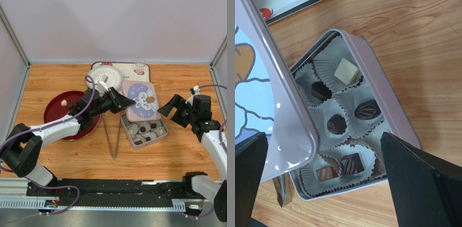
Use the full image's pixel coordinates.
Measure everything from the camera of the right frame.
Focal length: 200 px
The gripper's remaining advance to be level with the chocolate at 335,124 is 0.087 m.
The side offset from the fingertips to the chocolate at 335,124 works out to 0.016 m to the right.
